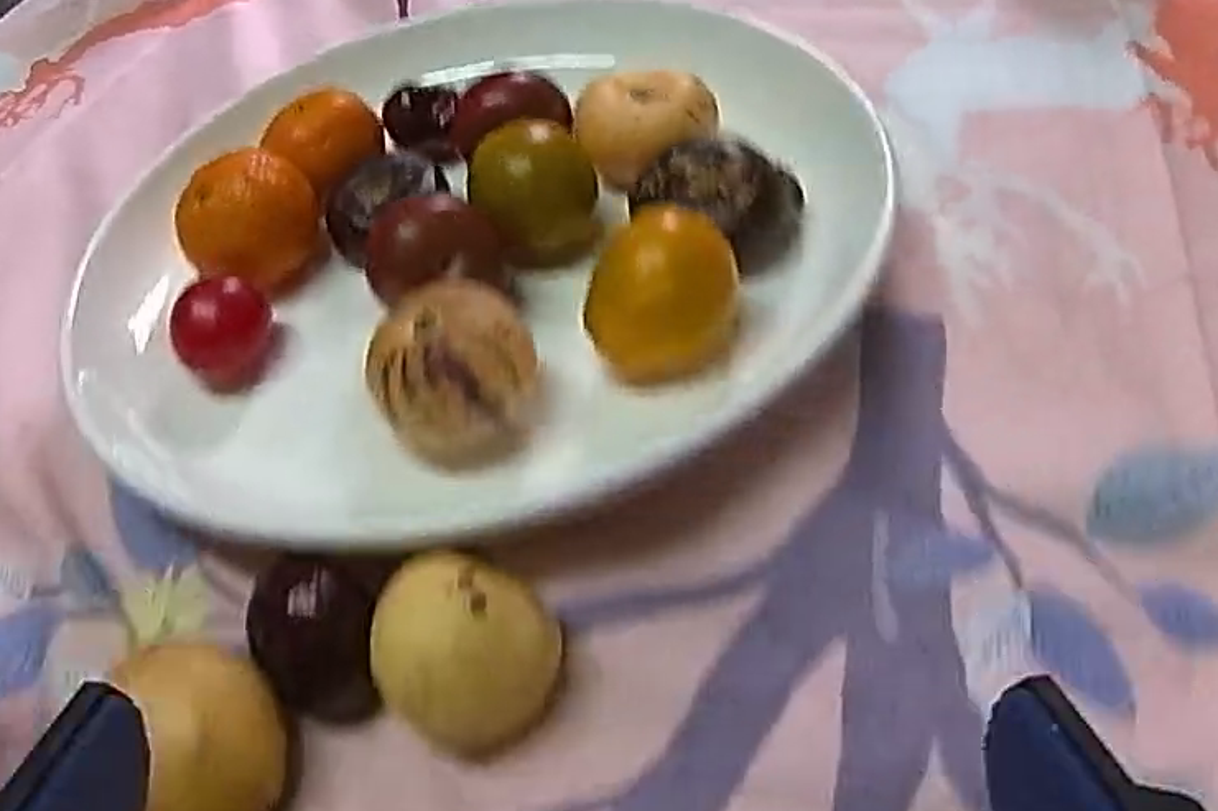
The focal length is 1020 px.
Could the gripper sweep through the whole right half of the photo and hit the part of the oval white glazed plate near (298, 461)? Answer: no
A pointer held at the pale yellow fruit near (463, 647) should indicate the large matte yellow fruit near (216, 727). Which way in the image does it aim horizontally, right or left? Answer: left
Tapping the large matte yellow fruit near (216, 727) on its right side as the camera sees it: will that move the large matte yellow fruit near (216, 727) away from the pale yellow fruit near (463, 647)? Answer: yes
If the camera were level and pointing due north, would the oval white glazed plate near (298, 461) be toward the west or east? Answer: west
